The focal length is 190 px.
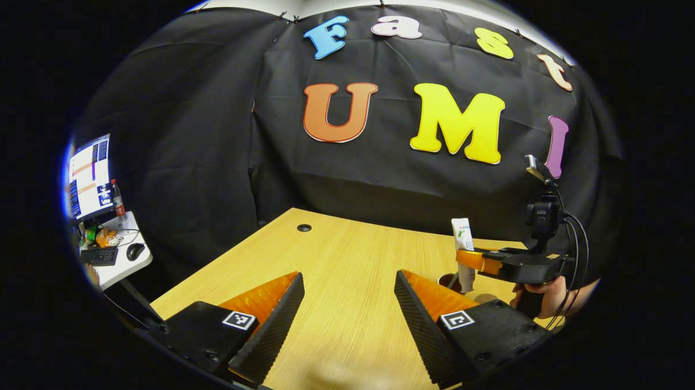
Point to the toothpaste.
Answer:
(462, 243)

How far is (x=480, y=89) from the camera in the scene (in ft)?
1.470

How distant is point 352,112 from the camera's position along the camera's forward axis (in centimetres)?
62.9

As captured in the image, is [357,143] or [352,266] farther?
[357,143]

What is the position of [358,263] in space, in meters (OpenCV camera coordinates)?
(0.026, 0.199, 0.455)

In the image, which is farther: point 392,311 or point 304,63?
point 304,63

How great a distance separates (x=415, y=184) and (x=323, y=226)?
35.8 centimetres

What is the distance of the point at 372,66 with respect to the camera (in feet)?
1.837

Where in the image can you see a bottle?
(117, 197)

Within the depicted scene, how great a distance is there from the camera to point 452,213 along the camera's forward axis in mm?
608

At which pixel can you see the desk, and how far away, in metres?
[343,276], 0.401 metres

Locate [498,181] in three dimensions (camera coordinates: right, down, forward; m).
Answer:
(0.544, -0.058, 0.517)

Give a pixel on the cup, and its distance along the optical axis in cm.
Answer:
[447,280], 30.0 cm

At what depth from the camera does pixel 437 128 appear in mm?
557

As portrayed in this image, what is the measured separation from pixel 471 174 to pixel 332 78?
0.668m

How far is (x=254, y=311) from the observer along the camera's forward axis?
77 mm

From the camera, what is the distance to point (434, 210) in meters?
0.625

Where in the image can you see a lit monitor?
[89,176]

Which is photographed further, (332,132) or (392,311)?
(332,132)

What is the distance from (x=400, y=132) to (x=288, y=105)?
453 mm

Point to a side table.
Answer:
(121, 258)

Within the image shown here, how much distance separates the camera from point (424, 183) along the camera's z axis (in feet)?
2.008

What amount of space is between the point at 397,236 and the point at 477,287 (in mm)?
329
